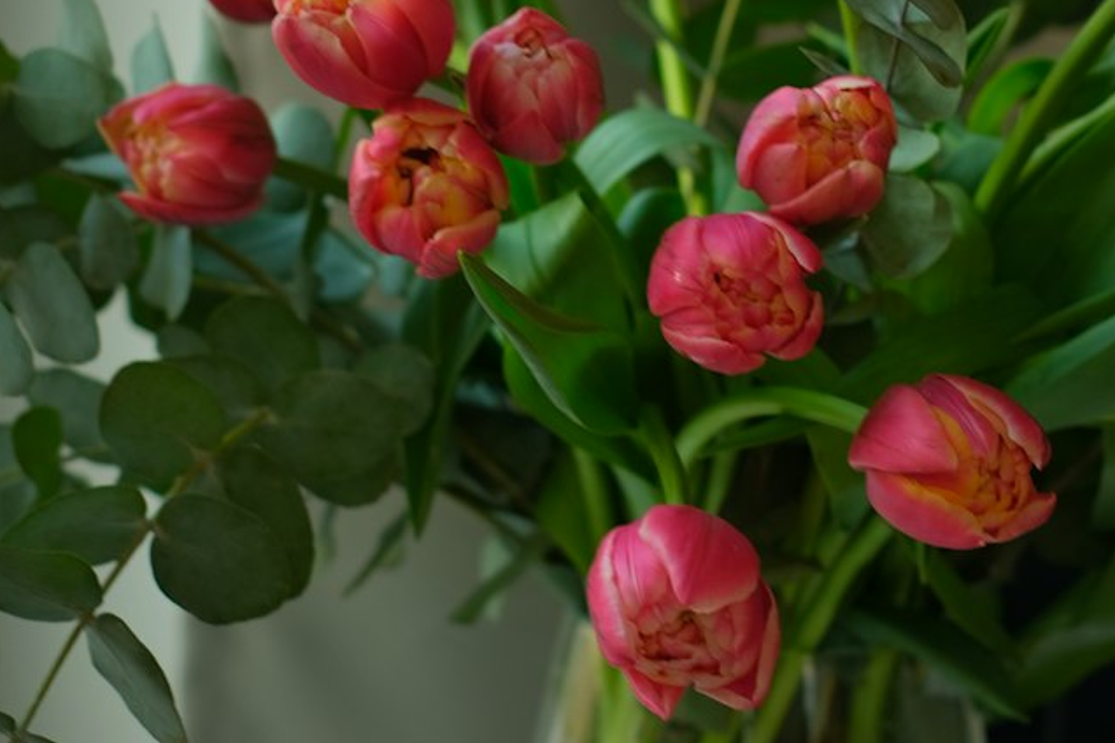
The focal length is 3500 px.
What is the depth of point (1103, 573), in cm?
105.7
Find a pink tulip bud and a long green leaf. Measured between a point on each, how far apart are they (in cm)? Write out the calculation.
Pink tulip bud: pixel (684, 610), depth ≈ 87.2 cm
Long green leaf: pixel (1110, 179), depth ≈ 95.7 cm
Gap across the image ≈ 16.0 cm
Depth gap = 95.7 - 87.2 = 8.5 cm
Distance = √(gap across the image² + depth gap²) = √(16.0² + 8.5²) = 18.1 cm
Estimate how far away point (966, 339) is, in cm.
93.7
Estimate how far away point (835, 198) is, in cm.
87.5
